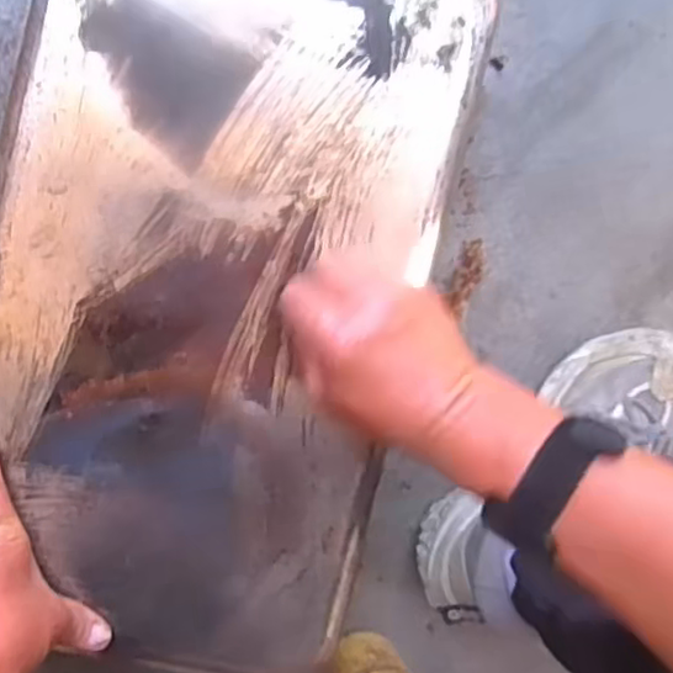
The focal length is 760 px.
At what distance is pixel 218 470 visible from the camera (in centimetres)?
48.2

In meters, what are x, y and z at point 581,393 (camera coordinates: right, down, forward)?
(0.190, 0.043, 0.661)

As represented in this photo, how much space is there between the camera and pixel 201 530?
0.48 metres

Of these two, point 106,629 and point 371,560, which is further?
point 371,560

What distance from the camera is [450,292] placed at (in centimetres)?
68.1

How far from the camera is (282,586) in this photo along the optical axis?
504 mm

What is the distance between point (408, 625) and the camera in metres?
0.72

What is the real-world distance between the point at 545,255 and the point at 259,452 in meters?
0.35

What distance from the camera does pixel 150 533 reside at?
0.48 metres

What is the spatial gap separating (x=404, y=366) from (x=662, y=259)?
41.1cm

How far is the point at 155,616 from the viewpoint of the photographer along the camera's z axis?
0.49 metres

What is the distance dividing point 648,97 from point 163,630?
23.18 inches

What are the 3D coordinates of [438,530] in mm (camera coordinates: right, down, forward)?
(79, 159, 671)

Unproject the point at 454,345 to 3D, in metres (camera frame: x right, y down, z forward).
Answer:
(0.061, 0.004, 0.438)

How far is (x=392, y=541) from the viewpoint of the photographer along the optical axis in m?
0.70

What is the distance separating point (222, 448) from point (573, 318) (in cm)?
37.2

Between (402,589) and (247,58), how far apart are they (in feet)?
1.57

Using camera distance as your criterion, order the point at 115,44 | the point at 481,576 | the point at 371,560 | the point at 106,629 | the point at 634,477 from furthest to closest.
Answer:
1. the point at 371,560
2. the point at 481,576
3. the point at 106,629
4. the point at 115,44
5. the point at 634,477

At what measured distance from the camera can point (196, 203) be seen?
1.491ft

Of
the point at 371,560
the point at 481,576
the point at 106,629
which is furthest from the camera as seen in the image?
the point at 371,560

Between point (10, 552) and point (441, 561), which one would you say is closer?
point (10, 552)

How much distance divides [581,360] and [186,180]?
15.81 inches
